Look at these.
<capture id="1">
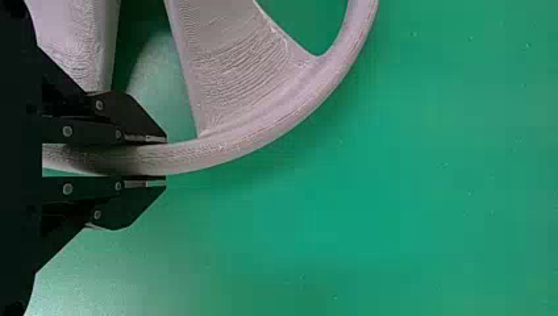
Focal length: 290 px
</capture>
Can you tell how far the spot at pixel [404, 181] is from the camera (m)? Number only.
0.232
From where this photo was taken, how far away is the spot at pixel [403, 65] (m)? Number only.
0.238
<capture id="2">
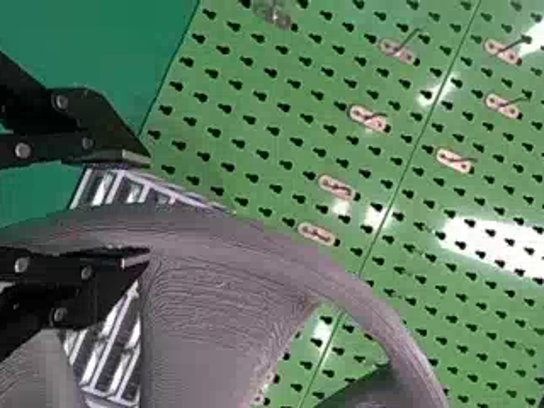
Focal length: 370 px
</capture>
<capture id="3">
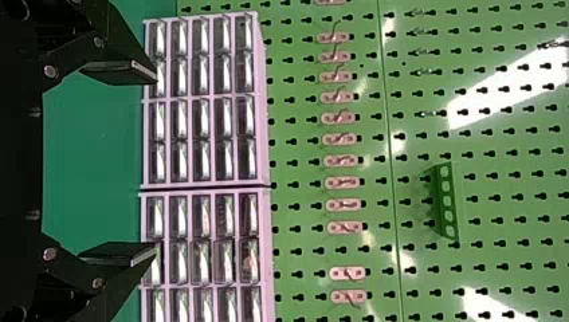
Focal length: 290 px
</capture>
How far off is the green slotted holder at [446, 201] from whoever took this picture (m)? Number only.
0.594
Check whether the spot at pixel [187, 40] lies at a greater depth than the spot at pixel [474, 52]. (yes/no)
No
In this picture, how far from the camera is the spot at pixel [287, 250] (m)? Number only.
0.642
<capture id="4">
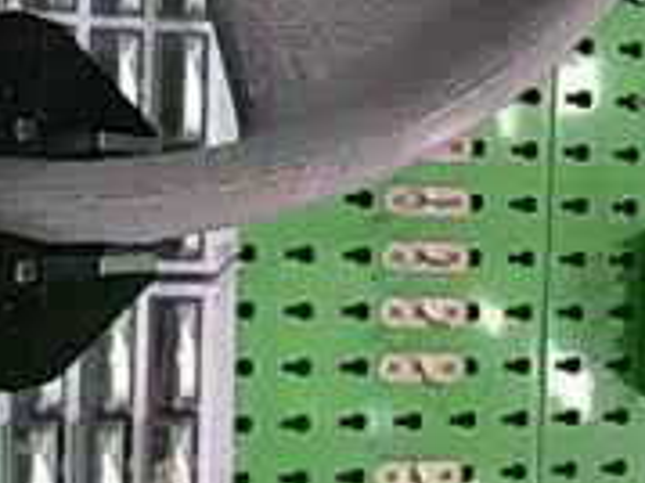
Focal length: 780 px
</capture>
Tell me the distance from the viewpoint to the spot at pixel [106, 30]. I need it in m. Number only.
0.533
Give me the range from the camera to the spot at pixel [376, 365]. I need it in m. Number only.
0.698
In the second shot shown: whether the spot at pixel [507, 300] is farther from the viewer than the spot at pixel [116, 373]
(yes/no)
Yes
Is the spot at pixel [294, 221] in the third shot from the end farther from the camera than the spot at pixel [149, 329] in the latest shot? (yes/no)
Yes
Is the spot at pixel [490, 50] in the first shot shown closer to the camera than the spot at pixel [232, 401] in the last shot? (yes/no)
Yes
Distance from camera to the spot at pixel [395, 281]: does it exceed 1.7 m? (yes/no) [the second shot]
No
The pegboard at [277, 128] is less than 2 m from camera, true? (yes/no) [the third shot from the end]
Yes
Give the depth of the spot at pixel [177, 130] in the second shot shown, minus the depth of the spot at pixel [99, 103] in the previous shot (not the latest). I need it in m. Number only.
0.275
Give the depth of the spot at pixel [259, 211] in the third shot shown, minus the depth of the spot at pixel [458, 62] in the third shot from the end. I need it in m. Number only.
-0.210
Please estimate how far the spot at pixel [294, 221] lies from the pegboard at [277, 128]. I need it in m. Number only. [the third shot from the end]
0.187
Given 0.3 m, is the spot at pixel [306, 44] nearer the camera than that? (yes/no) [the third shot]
No
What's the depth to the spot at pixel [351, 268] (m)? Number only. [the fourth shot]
0.693
